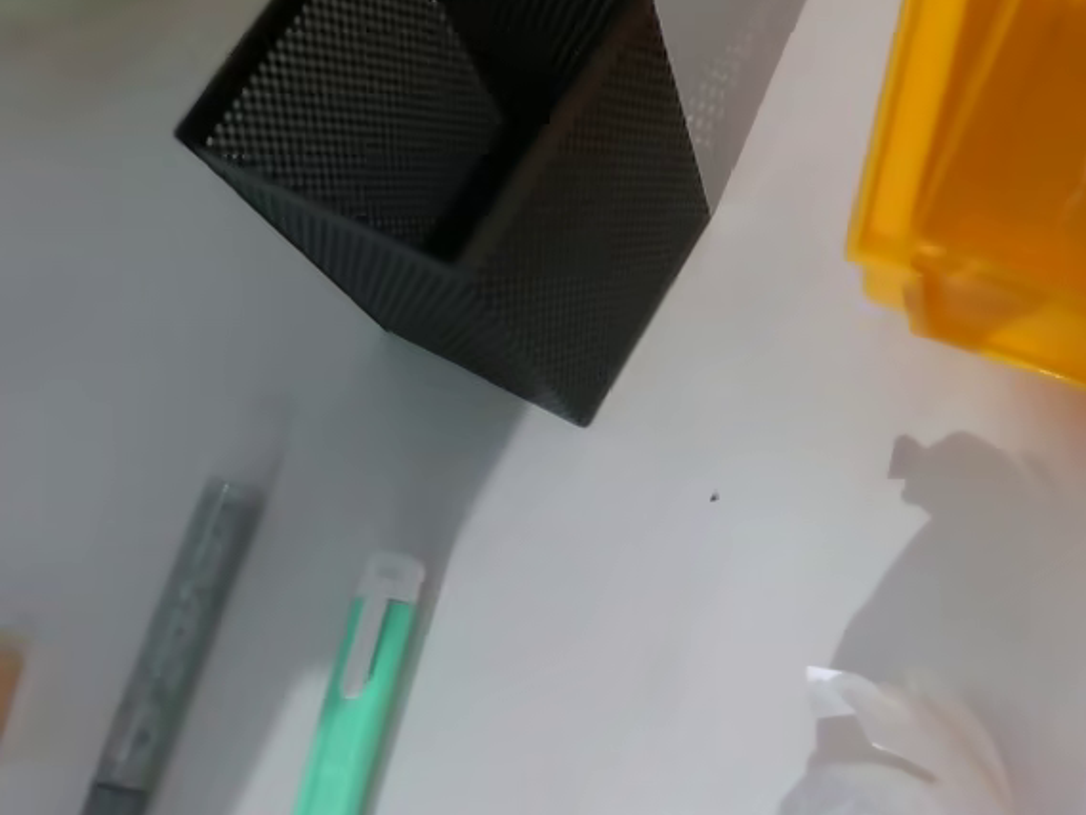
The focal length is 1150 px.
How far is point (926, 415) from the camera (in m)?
0.293
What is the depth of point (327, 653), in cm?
30.1
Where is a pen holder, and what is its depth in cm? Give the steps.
Position in the image: (447, 111)
Edges: (270, 6), (688, 251)
Apparent size = sqrt((688 - 270)^2 + (251 - 6)^2) = 485 px
Real size ≈ 12.3 cm
Depth = focal length * real size / apparent size = 1150 * 12.3 / 485 = 29.2 cm
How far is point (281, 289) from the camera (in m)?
0.344
